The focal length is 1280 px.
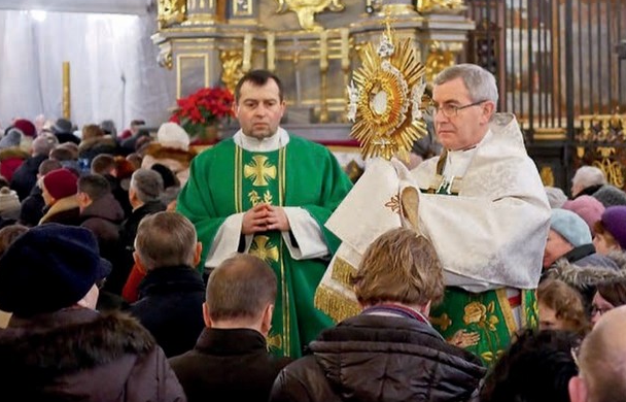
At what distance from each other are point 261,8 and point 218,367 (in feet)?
28.8

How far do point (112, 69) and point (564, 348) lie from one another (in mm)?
15939

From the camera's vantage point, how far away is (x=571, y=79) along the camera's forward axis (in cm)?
1293

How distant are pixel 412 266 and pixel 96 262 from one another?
2.93ft

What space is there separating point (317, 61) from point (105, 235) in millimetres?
5411

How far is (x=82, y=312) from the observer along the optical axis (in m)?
3.36

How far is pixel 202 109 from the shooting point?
10916 mm

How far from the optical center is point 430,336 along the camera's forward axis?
3398 mm

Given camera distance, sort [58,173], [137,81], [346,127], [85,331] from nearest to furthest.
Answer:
[85,331], [58,173], [346,127], [137,81]

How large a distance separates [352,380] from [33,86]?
18561 millimetres

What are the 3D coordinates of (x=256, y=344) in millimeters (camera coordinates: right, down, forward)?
(-164, 419, 3741)

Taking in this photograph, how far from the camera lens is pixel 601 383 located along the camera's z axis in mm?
2598

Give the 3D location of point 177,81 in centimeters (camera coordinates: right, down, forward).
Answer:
(-129, -113, 1220)

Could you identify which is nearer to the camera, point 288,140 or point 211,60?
point 288,140

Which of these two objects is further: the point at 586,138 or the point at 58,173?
the point at 586,138

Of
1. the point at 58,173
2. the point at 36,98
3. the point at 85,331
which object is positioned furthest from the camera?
the point at 36,98

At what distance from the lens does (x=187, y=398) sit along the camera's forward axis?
3712 mm

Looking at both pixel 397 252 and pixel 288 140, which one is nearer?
pixel 397 252

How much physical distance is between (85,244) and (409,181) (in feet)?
4.86

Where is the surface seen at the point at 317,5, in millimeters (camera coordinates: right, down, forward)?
(43, -1825, 11984)

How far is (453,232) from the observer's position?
4.42 m

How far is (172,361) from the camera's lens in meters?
3.76

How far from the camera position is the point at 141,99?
16.7m
